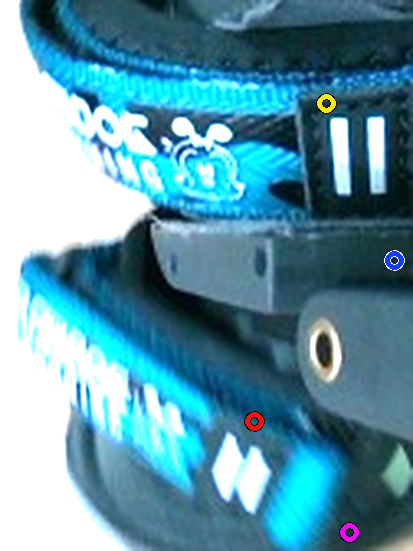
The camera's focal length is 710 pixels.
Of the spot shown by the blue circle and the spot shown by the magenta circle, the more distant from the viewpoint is the spot shown by the magenta circle.
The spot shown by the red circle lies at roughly 10.0 centimeters from the camera.
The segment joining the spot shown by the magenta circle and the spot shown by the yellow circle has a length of 6.4 centimeters.
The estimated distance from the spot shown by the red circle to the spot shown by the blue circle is 3.3 centimeters.
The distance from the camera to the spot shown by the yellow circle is 8.4 centimeters.
